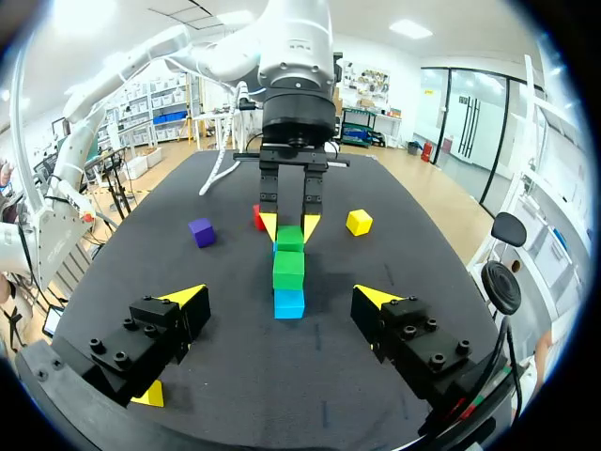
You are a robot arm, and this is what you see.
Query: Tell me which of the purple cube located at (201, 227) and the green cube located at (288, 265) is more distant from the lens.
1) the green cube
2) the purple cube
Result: 2
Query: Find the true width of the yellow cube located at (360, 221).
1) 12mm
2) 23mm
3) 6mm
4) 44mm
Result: 4
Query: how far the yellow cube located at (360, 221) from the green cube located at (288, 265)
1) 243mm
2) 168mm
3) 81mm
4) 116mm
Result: 2
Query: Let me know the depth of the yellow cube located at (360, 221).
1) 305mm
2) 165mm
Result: 1
